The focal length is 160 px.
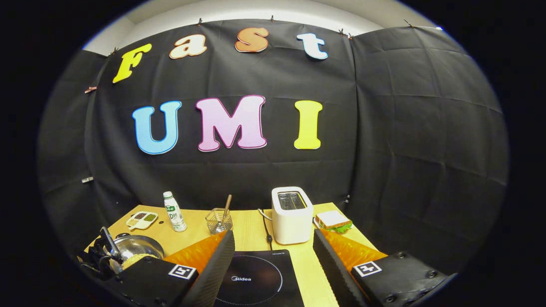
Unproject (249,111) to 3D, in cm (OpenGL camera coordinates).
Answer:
(-12.5, 26.0, -84.4)

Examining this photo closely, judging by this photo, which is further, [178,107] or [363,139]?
[363,139]

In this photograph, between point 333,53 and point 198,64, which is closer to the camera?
point 198,64

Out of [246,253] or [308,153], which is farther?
[308,153]

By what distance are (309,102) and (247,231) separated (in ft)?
2.783

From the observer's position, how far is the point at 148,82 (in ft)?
2.187

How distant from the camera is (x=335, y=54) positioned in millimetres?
919

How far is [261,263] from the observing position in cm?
33.9

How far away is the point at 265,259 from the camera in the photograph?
35.7 cm

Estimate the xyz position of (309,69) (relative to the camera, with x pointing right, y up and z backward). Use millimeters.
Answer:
(234, 616, -888)

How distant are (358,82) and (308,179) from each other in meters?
0.880

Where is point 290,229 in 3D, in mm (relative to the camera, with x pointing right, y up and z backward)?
(55, -271, -455)

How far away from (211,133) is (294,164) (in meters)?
0.512

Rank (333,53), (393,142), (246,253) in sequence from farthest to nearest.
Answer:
1. (333,53)
2. (393,142)
3. (246,253)

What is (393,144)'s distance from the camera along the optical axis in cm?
73.0

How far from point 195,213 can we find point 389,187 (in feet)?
3.576

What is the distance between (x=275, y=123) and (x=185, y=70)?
66.7 cm

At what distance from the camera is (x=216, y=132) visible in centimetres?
82.7

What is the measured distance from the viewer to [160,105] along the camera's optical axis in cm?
72.0

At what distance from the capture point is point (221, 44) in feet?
2.462

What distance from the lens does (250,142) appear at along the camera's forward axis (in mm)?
865

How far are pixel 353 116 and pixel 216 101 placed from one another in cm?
87.2

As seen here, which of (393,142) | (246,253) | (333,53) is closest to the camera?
(246,253)
